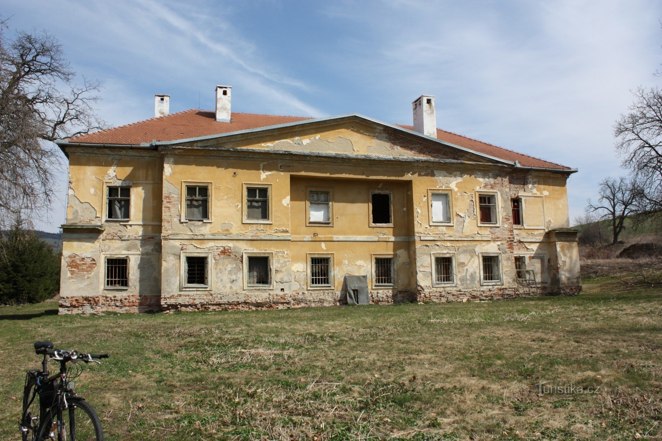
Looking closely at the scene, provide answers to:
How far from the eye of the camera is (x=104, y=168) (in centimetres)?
1689

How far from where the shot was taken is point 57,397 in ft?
13.1

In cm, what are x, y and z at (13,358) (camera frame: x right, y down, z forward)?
(-596, 260, 888)

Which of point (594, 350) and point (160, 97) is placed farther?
point (160, 97)

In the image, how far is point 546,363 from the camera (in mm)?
7496

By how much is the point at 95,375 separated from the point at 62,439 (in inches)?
147

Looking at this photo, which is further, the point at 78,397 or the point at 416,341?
the point at 416,341

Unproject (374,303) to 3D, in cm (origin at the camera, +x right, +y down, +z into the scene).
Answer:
(173, 329, 1862)

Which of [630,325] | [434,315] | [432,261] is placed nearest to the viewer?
[630,325]

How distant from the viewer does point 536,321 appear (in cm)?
1200

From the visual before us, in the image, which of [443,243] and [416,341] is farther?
[443,243]

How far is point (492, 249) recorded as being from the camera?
65.4 ft

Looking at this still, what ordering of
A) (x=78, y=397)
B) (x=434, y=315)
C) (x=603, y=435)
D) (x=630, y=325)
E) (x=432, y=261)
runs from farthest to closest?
(x=432, y=261) > (x=434, y=315) > (x=630, y=325) > (x=603, y=435) > (x=78, y=397)

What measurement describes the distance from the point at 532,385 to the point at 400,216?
1333 cm

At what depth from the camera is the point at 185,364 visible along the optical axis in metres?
8.14

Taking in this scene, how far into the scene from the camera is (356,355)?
8.39 m

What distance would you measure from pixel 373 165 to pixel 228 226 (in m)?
6.15

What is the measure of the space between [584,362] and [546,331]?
115 inches

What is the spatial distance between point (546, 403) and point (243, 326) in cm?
831

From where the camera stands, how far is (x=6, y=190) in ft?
36.6

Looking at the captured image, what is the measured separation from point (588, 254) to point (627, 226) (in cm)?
2871

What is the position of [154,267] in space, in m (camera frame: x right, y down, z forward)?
(-6.29, 1.67, 16.88)

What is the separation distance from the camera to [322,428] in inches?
201
